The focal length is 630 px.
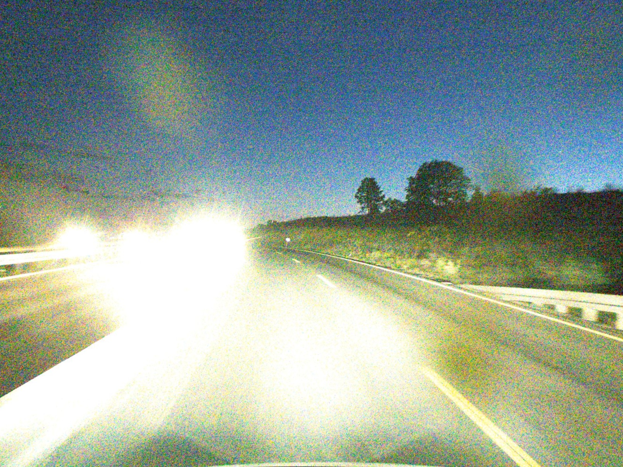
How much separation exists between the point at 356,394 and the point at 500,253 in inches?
1261

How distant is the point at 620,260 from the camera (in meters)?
24.6

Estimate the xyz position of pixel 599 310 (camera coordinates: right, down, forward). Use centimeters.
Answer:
(556, 142, 1227)

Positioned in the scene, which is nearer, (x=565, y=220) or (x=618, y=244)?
(x=618, y=244)

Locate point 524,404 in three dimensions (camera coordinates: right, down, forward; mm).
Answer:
(2002, 1535, 5966)

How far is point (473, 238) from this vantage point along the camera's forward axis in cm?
4495

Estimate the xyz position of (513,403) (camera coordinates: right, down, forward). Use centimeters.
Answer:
(190, 153, 598)

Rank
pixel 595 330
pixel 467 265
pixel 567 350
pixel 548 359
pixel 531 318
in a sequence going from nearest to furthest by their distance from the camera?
pixel 548 359
pixel 567 350
pixel 595 330
pixel 531 318
pixel 467 265

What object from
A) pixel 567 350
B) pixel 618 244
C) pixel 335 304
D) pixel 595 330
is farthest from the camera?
pixel 618 244

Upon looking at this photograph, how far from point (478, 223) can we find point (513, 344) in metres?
39.6

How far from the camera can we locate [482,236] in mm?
41876

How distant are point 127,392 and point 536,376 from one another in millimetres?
4546

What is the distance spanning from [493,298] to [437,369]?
10.6m

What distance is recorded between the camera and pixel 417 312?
1354 cm

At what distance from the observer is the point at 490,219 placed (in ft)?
158

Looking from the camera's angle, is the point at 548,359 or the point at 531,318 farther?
the point at 531,318

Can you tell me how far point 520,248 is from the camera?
34.9 meters

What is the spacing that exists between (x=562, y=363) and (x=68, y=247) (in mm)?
23356

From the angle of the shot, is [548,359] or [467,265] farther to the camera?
[467,265]

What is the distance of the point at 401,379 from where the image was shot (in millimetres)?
6946

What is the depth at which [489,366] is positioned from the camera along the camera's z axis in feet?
25.8

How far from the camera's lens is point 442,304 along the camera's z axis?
15.4 m

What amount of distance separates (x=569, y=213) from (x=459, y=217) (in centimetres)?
1979
